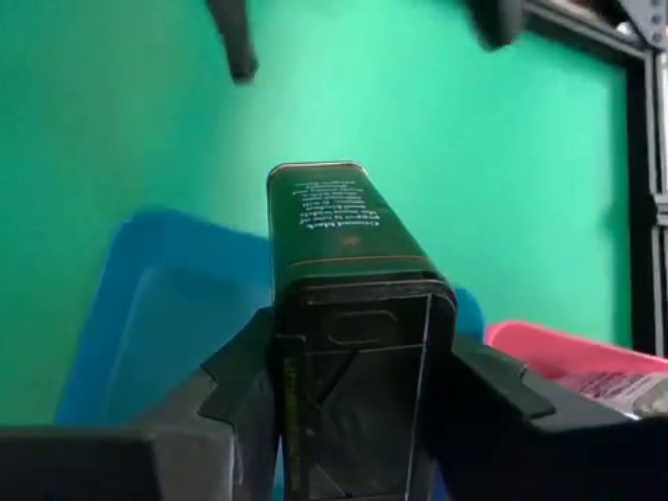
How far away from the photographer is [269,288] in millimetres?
269

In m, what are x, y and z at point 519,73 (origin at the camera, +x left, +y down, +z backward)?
(-0.155, -0.149, -0.390)

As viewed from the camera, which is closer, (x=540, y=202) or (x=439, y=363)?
(x=439, y=363)

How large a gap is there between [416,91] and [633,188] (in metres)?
0.207

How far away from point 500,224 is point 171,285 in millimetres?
239

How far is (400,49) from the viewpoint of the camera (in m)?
0.353

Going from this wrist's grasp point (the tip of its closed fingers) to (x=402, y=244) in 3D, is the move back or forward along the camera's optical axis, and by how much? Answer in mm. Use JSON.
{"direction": "back", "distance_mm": 22}

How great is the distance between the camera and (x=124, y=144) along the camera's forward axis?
0.862 ft

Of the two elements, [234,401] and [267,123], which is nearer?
[234,401]

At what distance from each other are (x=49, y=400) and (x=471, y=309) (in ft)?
0.734

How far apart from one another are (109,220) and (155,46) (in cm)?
12.0

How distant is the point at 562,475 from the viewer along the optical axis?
0.052 m

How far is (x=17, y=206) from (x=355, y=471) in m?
0.241

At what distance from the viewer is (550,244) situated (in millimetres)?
356

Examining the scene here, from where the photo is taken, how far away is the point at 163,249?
24.3 centimetres

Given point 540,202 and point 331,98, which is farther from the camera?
point 540,202

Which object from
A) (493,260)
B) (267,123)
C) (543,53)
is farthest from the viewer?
(543,53)

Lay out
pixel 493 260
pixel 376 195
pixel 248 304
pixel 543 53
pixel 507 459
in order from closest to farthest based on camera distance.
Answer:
pixel 507 459 < pixel 376 195 < pixel 248 304 < pixel 493 260 < pixel 543 53

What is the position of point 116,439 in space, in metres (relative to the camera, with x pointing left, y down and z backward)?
(0.017, 0.015, -0.034)

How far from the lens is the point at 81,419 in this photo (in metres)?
0.203

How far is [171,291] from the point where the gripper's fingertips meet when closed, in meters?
0.169

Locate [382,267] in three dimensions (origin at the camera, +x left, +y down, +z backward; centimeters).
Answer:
(-0.8, 0.3, -7.9)

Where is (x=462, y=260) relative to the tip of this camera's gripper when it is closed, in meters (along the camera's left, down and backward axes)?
(-0.087, -0.012, -0.217)

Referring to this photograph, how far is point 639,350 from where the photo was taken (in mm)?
354

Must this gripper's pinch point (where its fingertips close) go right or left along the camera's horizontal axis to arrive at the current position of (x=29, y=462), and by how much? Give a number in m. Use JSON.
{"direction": "left", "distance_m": 0.027}

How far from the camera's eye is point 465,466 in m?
0.075

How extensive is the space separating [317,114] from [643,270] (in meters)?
0.282
